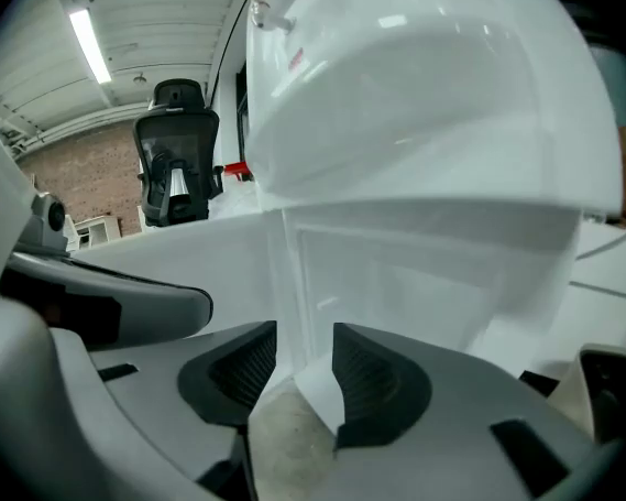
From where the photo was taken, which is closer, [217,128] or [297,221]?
[297,221]

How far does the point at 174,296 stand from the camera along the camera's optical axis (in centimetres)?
6.6

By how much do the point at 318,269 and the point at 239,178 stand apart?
226mm

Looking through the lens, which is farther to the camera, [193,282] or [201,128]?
[201,128]

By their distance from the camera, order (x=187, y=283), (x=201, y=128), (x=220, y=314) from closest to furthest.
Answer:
1. (x=187, y=283)
2. (x=220, y=314)
3. (x=201, y=128)

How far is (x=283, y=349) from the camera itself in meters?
0.30

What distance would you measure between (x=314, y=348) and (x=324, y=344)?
0.075ft

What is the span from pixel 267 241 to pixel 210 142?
1.02m

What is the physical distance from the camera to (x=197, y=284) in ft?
0.63

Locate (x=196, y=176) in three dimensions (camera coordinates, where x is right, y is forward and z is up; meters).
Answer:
(-0.691, 0.812, 0.436)

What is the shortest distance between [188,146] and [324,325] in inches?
44.44

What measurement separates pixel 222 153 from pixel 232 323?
2.38 m

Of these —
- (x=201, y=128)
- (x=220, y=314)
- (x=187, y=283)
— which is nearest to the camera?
(x=187, y=283)

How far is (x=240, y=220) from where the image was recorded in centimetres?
20.9

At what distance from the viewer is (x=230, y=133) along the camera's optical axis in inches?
72.14

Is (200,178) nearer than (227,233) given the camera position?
No

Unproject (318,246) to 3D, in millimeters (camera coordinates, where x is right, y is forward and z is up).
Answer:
(9, 263, 7)

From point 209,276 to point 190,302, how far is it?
14.6 centimetres

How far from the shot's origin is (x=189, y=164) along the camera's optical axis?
763mm

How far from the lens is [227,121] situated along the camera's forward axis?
1.76 m

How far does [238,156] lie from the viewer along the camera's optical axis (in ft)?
6.44

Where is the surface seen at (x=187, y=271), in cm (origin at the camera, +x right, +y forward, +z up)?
(-15.8, 17.9, -2.7)

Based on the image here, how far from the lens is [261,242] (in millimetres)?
237
